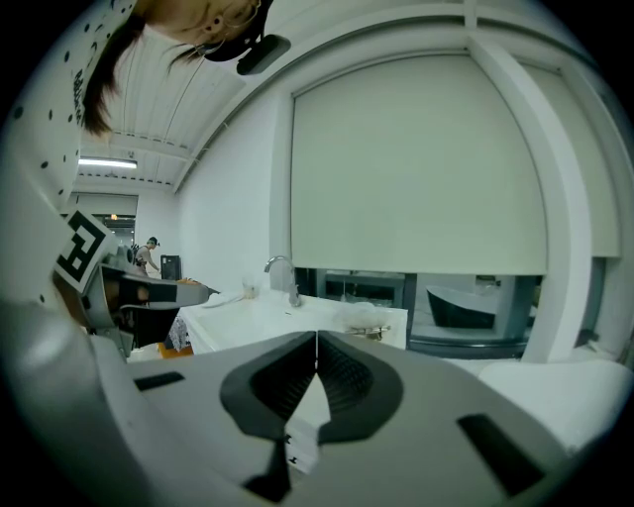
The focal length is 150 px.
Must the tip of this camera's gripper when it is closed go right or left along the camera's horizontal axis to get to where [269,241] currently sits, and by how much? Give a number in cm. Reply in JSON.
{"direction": "left", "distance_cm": 30.4}

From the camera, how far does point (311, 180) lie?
3.080 feet

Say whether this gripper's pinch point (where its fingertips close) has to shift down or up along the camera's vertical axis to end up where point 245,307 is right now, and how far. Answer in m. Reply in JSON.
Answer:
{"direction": "down", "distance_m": 0.250}

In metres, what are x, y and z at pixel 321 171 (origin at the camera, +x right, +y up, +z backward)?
(0.016, 0.527, -0.896)

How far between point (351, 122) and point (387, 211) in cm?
64.8

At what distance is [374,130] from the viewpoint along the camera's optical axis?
696mm

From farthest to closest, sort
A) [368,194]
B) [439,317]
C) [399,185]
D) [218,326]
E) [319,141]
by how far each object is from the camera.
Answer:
[439,317] → [319,141] → [368,194] → [399,185] → [218,326]

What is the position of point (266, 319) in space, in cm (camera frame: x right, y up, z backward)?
(-24.7, -31.5, -65.5)

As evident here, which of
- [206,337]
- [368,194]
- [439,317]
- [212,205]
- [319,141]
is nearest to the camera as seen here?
[206,337]

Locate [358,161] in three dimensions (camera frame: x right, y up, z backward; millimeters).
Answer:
(225, 526, -767)

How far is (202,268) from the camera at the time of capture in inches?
63.99

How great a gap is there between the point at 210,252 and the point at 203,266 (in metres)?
0.34

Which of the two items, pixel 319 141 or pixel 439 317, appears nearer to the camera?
pixel 319 141

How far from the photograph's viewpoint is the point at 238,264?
111.5 centimetres

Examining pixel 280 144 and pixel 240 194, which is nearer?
pixel 280 144

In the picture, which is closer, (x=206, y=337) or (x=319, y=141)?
(x=206, y=337)

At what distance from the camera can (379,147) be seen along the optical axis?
69.4 cm

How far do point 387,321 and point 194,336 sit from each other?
0.90 metres

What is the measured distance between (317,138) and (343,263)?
88.9 cm

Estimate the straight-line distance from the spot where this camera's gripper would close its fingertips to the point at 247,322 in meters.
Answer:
0.69

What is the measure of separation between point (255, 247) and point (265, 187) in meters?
0.41

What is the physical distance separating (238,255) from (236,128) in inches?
55.76

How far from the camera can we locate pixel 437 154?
0.55 m

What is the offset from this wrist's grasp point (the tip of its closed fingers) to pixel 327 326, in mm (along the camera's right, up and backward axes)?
(40, -234, -445)

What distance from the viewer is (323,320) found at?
59.1 cm

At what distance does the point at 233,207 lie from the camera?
115.2 cm

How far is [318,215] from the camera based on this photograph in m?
0.92
